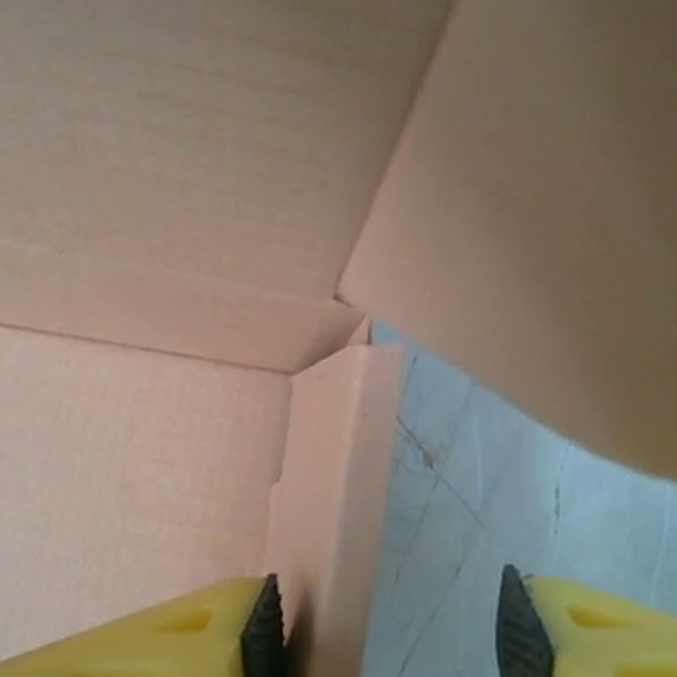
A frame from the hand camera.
[request] from the fingertips, is the box at (120,116) under 100 mm away
[reply] yep
